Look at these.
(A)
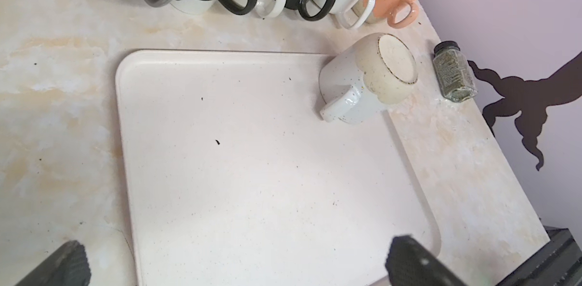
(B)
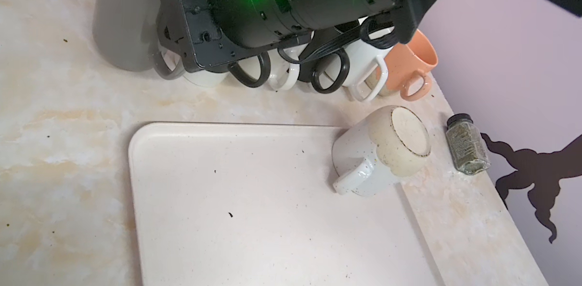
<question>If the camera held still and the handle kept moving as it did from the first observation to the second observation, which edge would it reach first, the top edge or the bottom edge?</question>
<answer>the bottom edge</answer>
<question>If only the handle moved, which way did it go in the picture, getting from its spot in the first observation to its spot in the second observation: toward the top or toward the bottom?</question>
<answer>toward the bottom</answer>
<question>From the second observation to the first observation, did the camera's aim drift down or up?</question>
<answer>down</answer>
